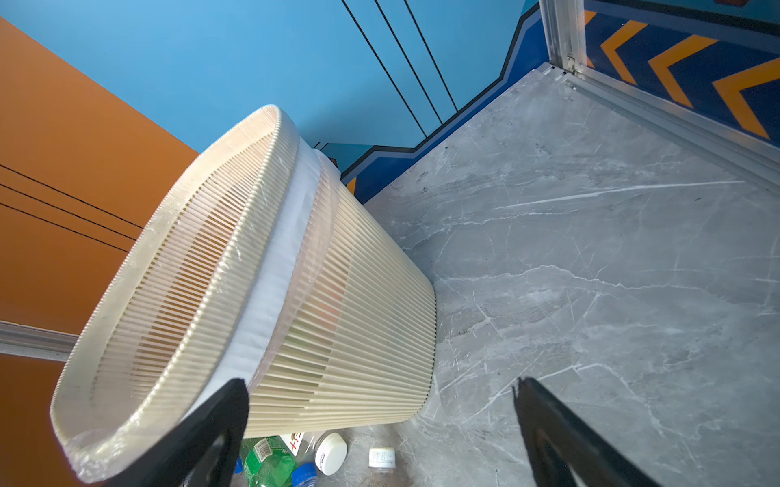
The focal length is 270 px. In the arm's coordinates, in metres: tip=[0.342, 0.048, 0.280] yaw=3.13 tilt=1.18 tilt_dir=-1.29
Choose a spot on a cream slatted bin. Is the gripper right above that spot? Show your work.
Cream slatted bin: pixel (264, 286)
Where the gripper would land: (533, 425)
Gap right in the image ~ -0.078 m
Gap up in the image ~ 0.058 m
Image right, in the arm's axes = (cos(yaw), sin(yaw)) = (cos(3.13), sin(3.13)) = (-1.000, 0.012)
Image up, in the arm's axes = (-sin(yaw), cos(yaw)) = (-0.012, -1.000)
Move = gap right * image right + gap up * image up = -0.078 * (-1.000, 0.012) + 0.058 * (-0.012, -1.000) = (0.077, -0.059) m
Target = tip + move = (0.342, 0.048) + (0.077, -0.059) = (0.419, -0.011) m
Length of the move = sqrt(0.077**2 + (-0.059)**2) = 0.097 m
Lined up (within 0.02 m)? 0.097 >= 0.02, so no
